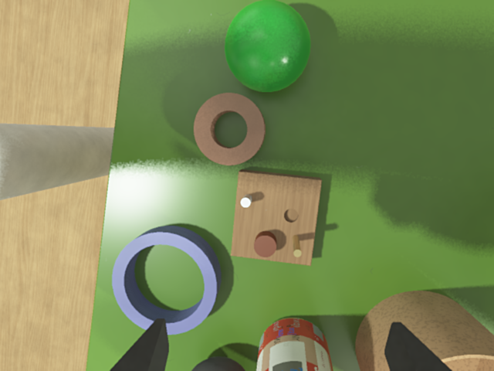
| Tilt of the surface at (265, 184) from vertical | 90° |
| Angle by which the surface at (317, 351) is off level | 90° |
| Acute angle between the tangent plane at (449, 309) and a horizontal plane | 89° |
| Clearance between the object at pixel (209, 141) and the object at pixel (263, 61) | 0.4 inches |
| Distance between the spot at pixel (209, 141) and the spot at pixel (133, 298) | 6.6 inches |
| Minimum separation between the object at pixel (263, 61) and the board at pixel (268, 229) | 2.7 inches |
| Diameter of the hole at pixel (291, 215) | 0.5 inches |
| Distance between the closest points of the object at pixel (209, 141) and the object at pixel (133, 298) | 2.9 inches |
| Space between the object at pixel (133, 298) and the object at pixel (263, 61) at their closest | 5.5 inches |
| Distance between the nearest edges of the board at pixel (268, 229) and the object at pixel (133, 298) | 0.7 inches |
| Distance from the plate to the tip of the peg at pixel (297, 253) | 1.6 inches |
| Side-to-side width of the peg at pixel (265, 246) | 0.8 inches |
